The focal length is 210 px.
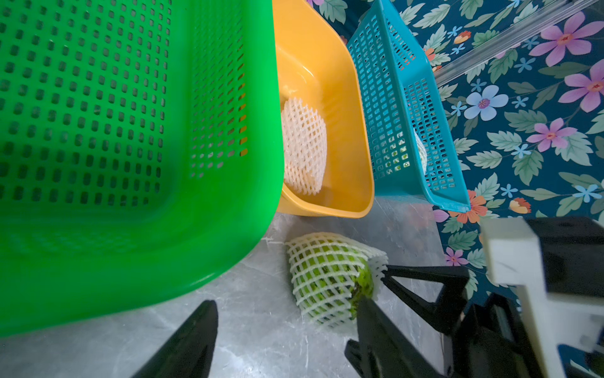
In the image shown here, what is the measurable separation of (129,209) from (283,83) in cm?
23.3

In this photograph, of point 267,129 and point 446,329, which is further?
point 446,329

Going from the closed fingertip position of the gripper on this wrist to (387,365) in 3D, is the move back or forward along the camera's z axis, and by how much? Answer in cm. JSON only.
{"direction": "back", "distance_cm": 2.3}

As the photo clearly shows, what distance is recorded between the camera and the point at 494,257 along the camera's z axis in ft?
0.390

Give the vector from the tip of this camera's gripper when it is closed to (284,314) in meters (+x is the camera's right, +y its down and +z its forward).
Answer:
(-0.007, 0.065, 0.115)

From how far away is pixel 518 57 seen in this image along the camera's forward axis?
0.532 meters

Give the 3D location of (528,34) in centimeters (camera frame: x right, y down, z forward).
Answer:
(57.3, -35.3, 51.0)

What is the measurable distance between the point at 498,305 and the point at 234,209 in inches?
7.96

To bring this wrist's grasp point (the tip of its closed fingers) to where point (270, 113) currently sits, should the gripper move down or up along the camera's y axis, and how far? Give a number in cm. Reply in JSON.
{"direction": "up", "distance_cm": 9.4}

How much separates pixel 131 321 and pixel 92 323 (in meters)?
0.019

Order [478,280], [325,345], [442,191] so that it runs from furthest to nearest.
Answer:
[478,280] > [442,191] > [325,345]

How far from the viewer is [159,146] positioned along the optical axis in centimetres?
17.1

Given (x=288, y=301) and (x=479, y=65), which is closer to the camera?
(x=288, y=301)

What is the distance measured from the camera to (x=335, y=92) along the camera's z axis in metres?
0.322

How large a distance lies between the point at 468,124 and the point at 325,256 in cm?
67.2

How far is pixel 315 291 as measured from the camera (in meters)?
0.192

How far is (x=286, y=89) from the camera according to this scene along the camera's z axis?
29.3cm

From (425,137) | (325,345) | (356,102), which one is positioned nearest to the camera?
(325,345)

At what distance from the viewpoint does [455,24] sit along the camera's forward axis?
1.628 ft

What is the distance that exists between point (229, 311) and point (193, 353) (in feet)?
0.374

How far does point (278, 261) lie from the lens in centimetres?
21.9

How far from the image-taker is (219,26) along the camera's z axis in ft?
0.536

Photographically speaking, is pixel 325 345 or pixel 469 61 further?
pixel 469 61

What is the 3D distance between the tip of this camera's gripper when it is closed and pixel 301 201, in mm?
87

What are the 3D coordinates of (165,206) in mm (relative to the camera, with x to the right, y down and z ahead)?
(-97, 12, 162)

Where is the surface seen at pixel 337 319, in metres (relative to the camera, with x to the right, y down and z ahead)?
(0.041, 0.108, 0.188)

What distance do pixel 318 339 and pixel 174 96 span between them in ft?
0.877
